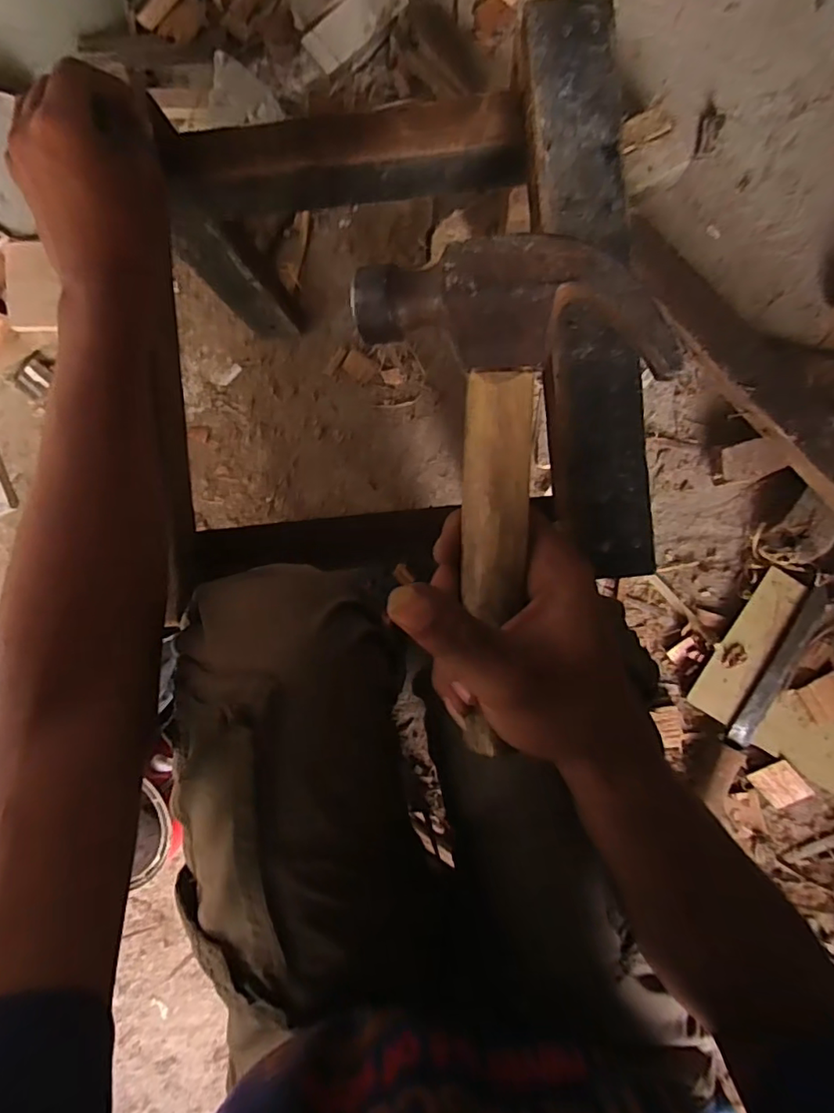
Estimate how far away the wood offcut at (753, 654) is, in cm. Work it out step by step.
Opposite edges: (789, 576), (705, 714)
Physical size across the view: about 20.6 cm
Apparent size = sqrt((789 - 705)^2 + (714 - 576)^2) = 162 px
Focal length: about 560 px
Depth = focal length * physical size / apparent size = 560 * 20.6 / 162 = 71.2 cm
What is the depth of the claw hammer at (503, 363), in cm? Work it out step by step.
Opposite edges: (365, 266), (503, 625)
Physical size across the view: about 15.6 cm
Apparent size = sqrt((503 - 365)^2 + (625 - 266)^2) = 385 px
Depth = focal length * physical size / apparent size = 560 * 15.6 / 385 = 22.7 cm
